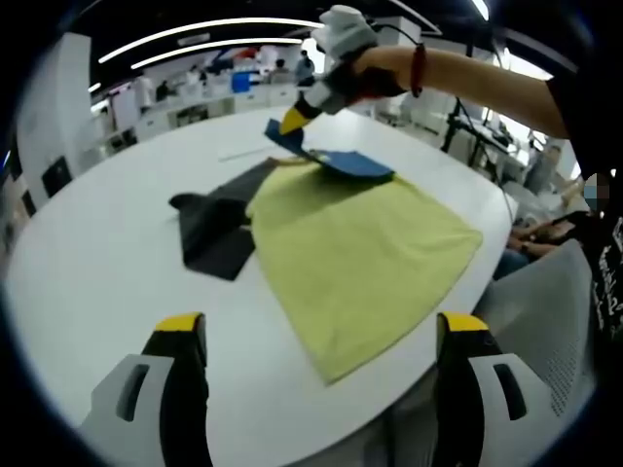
Operator: I need to know if the spot at pixel [424, 138] is closer than 200 in to the camera. (yes/no)
Robot: yes
Operator: How far apart are the spot at pixel [369, 339] and the spot at pixel [253, 308] in real space, point to point?
Robot: approximately 5.0 in
Operator: Between the spot at pixel [369, 339] and the spot at pixel [183, 282], which is at greater depth?
Robot: the spot at pixel [183, 282]
Operator: Could you check which is nearer to the camera, the spot at pixel [253, 308] or the spot at pixel [445, 251]?
Robot: the spot at pixel [253, 308]
Operator: Can you estimate how far the spot at pixel [208, 355] is from the spot at pixel [424, 138]?
Robot: approximately 165.9 in
Operator: ok so the spot at pixel [341, 252] and the spot at pixel [208, 355], which one is further away from the camera in this shot
Robot: the spot at pixel [341, 252]
